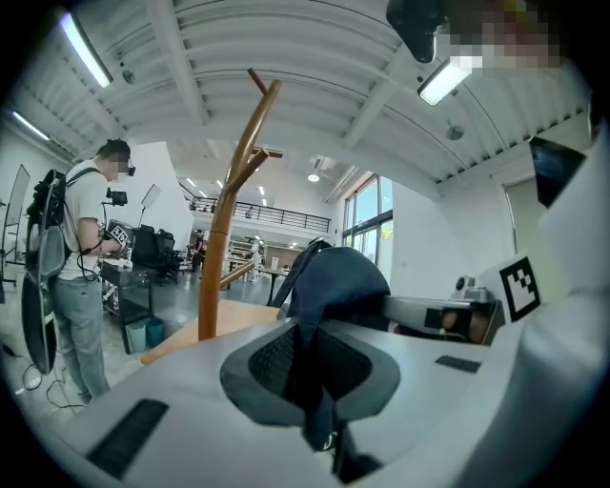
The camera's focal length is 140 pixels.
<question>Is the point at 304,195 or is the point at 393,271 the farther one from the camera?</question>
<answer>the point at 304,195</answer>
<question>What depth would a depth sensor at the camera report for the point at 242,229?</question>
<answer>about 21.7 ft</answer>
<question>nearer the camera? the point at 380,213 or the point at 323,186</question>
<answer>the point at 380,213</answer>
